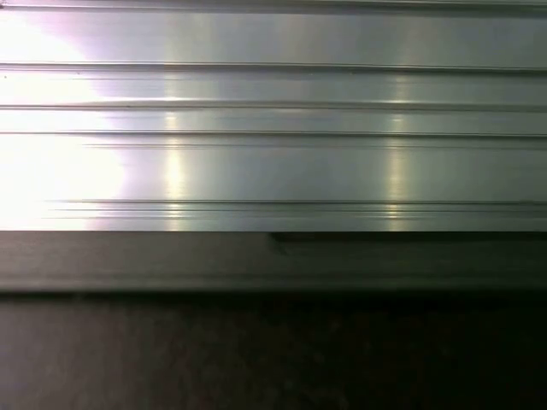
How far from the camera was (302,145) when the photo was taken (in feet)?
0.656

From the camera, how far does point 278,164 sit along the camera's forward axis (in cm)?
20.2

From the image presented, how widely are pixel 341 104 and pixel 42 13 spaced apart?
181 mm

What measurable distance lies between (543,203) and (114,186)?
262 millimetres

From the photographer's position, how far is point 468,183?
207 mm

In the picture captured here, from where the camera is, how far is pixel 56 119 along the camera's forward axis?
0.197m

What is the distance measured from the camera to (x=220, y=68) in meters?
0.195

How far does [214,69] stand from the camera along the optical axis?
0.640 feet

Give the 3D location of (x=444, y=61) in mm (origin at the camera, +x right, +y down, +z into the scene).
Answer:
(99, -85, 192)

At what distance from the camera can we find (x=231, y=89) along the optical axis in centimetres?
19.5

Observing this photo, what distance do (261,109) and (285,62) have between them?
0.098 feet

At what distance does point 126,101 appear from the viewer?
7.64 inches

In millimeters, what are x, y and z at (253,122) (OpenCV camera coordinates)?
(-11, -51, 196)

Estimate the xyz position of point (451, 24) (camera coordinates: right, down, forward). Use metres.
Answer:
(0.103, -0.106, 0.191)

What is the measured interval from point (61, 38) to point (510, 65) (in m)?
0.259

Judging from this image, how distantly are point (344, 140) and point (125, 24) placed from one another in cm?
14.4

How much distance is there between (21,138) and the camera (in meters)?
0.199

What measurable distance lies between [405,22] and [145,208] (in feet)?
0.614
